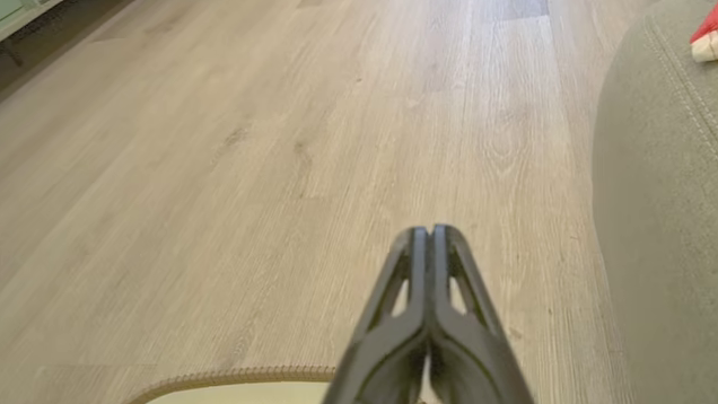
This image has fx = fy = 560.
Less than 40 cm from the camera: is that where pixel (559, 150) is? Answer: nope
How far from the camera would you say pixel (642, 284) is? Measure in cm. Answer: 33.6 cm
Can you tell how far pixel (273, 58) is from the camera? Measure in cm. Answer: 144.8 cm
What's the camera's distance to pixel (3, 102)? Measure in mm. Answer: 1708 mm
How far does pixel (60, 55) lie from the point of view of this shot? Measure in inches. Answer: 76.0 in
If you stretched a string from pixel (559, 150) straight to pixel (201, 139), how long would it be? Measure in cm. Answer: 72.9 cm
